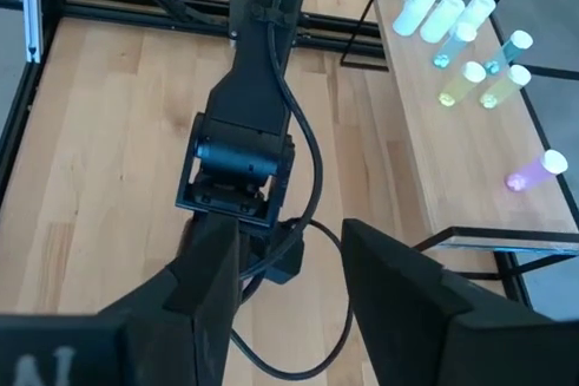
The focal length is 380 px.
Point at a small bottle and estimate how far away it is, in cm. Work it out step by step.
Location: (473, 74)
Edges: (442, 103), (480, 65)
Span in pixels = √((480 − 442)² + (103 − 65)²) = 54 px
Actual span ≈ 6.4 cm
Depth = focal length × actual span / span in pixels = 380 × 6.4 / 54 = 45.0 cm
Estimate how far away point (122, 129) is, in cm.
57.2
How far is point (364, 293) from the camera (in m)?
0.087
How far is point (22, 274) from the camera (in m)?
0.459
